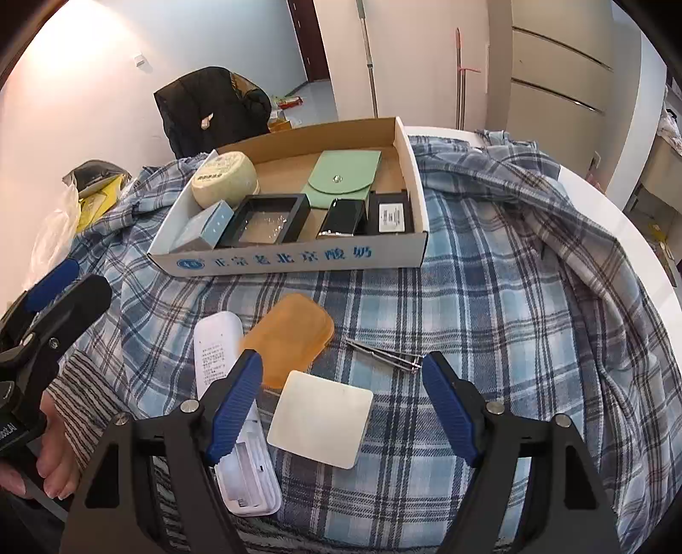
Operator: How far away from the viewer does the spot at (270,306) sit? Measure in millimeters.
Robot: about 191 millimeters
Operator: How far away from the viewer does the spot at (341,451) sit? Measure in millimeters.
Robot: about 112 millimeters
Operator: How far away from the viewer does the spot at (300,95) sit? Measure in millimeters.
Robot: about 2894 millimeters
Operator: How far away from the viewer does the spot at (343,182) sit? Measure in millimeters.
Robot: about 248 millimeters
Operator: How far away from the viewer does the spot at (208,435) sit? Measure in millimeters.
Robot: about 61 millimeters
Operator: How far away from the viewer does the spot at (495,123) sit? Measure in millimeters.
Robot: about 975 millimeters
